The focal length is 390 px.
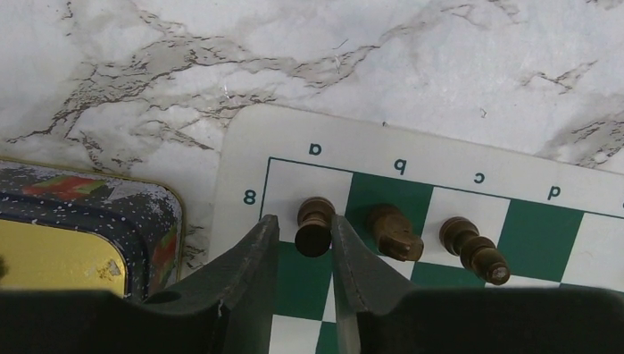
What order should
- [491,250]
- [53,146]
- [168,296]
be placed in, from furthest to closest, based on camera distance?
1. [53,146]
2. [491,250]
3. [168,296]

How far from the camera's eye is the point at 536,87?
164 millimetres

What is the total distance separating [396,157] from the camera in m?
0.168

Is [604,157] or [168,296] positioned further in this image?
[604,157]

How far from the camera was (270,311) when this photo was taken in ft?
0.392

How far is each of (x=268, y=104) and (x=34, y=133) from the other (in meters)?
0.099

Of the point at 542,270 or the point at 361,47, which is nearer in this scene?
the point at 361,47

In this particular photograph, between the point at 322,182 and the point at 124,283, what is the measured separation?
0.086 metres

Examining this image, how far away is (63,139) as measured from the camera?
0.165 meters

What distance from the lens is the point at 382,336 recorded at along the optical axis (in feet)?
0.155

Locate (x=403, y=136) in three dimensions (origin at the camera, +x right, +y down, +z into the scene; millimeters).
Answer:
(40, -18, 166)

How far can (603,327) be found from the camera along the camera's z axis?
0.032 metres

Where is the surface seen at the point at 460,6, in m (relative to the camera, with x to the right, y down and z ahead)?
(0.061, -0.070, 0.157)

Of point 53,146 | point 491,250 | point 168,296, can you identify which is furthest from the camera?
point 53,146

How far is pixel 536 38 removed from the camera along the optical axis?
16.0 centimetres

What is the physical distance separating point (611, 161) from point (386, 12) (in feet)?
0.407

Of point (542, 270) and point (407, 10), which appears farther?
point (542, 270)

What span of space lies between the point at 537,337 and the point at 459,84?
0.489ft

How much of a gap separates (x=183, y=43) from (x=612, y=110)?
0.189 m

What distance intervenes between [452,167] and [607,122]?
0.242 ft

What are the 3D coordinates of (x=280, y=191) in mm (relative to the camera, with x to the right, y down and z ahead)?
(-14, 6, 171)

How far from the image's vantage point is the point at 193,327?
5.0cm

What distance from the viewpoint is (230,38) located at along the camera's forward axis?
0.517ft
